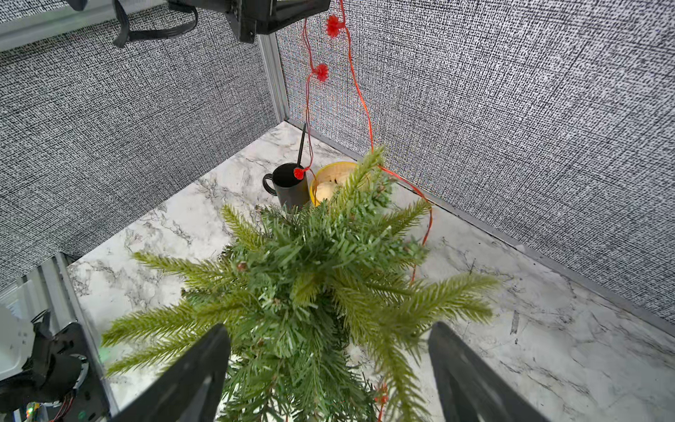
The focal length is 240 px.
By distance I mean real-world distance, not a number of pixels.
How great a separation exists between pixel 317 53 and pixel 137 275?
692 mm

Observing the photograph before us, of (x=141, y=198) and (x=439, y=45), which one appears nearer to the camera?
(x=439, y=45)

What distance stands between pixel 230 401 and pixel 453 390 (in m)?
0.185

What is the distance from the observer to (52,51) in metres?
0.448

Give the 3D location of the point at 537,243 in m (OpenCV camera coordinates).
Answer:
(0.450, 0.078, 0.508)

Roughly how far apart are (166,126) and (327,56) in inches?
18.82

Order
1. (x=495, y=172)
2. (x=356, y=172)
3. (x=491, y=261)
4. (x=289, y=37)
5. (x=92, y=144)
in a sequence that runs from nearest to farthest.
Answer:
(x=356, y=172) → (x=495, y=172) → (x=491, y=261) → (x=92, y=144) → (x=289, y=37)

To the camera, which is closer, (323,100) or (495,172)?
(495,172)

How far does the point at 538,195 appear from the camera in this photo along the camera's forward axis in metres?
0.452

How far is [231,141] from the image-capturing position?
2.724 ft

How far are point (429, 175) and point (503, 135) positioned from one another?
0.189 m

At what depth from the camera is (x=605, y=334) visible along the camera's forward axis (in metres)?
0.423

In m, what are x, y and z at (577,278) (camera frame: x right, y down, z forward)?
(0.508, 0.140, 0.481)

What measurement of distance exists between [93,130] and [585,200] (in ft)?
3.318

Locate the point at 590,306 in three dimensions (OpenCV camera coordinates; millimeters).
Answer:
(502, 182, 451)

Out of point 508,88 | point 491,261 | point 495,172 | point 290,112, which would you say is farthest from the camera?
point 290,112

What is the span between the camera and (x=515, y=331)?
17.13 inches

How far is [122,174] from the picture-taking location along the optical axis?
0.631m

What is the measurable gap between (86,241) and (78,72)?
41.1 centimetres

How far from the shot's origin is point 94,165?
57.9 cm

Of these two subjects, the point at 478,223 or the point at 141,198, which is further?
the point at 141,198

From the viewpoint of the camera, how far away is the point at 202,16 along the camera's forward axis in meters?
0.594

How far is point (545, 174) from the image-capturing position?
42.3 cm

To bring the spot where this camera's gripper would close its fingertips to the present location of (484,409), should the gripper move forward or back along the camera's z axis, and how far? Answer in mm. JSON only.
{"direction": "back", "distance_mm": 33}

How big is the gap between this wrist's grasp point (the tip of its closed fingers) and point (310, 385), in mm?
136

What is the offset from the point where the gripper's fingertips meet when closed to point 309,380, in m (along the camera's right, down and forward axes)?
(-0.017, 0.087, 0.103)

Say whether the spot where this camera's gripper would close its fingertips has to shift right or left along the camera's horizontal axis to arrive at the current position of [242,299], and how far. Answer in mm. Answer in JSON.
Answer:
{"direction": "left", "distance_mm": 66}
